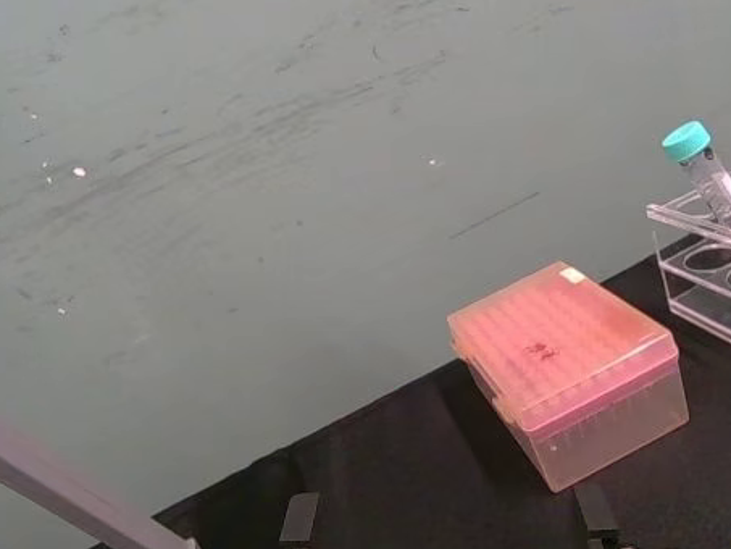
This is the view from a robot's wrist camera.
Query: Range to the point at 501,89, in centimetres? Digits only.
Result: 66.8
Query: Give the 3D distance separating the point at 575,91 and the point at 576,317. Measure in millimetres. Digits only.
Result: 443
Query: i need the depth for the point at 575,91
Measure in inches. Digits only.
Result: 27.0
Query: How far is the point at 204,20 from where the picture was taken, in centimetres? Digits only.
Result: 58.9
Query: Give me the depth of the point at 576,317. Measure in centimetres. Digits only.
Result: 32.5
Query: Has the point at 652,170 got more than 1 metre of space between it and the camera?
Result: no
